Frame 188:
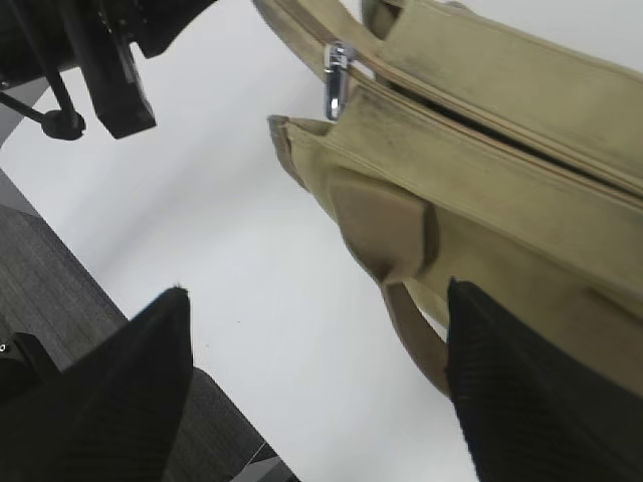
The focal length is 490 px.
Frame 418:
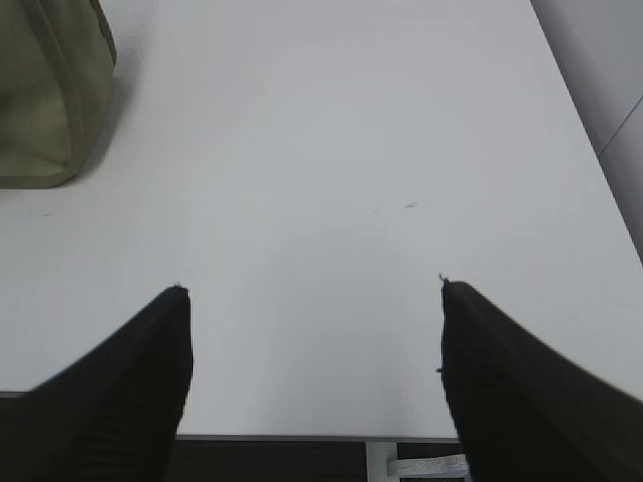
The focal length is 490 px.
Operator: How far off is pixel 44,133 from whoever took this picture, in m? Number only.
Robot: 0.404
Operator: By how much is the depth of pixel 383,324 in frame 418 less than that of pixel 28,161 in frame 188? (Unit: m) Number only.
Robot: 0.259
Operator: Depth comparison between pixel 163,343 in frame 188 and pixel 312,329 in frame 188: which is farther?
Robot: pixel 312,329 in frame 188
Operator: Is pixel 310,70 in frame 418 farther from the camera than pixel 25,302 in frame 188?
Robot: No
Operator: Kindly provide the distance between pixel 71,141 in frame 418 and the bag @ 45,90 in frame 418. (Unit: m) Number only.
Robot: 0.046
